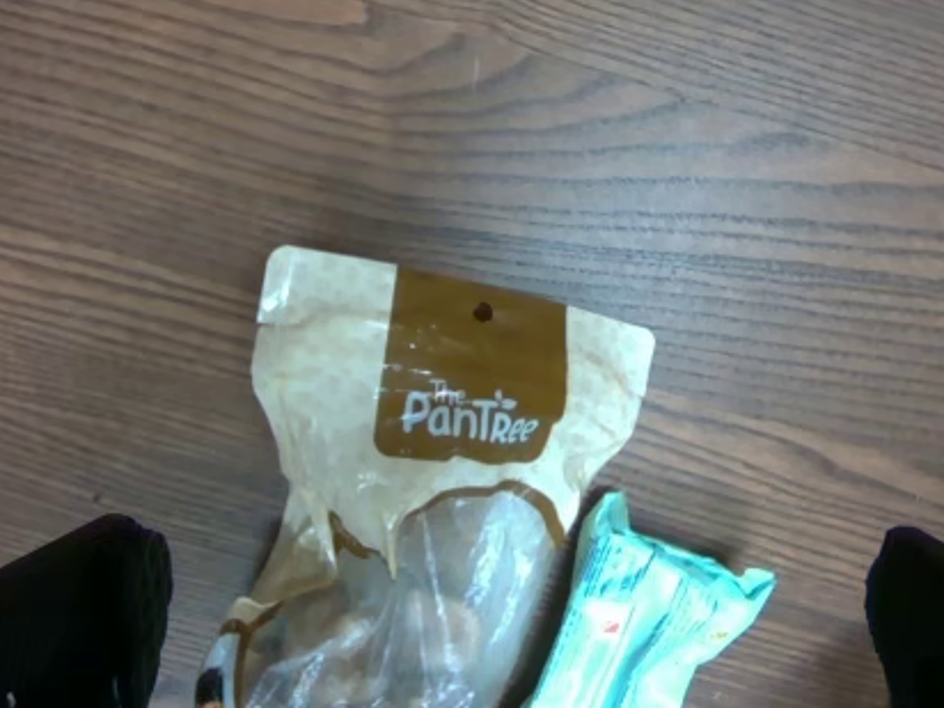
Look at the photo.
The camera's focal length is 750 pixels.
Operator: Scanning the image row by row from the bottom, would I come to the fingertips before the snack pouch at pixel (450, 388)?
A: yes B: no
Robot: A
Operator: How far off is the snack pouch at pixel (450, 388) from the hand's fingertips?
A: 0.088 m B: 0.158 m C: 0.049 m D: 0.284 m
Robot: B
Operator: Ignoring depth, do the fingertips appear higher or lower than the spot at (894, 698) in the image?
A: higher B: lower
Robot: A
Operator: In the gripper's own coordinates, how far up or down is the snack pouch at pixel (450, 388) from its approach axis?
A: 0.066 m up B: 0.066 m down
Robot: B
